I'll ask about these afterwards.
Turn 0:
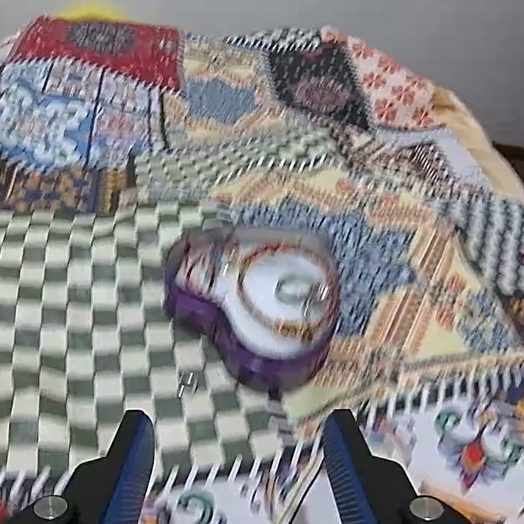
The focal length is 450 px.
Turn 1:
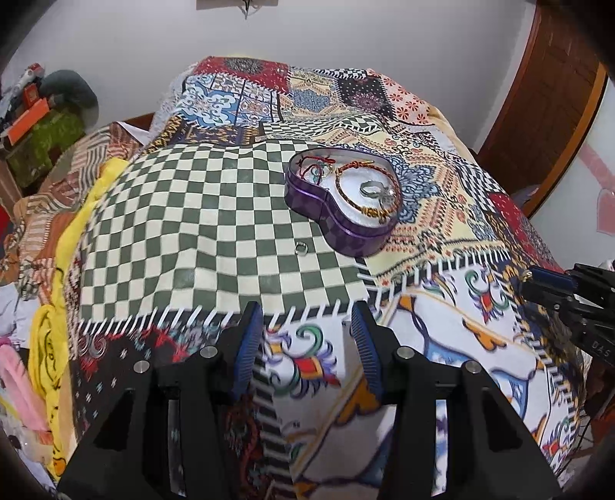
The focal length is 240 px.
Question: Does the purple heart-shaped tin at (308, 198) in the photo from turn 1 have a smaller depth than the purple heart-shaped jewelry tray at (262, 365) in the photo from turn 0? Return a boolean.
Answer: true

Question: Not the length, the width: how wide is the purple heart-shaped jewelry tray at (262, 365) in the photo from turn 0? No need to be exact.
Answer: 93 mm

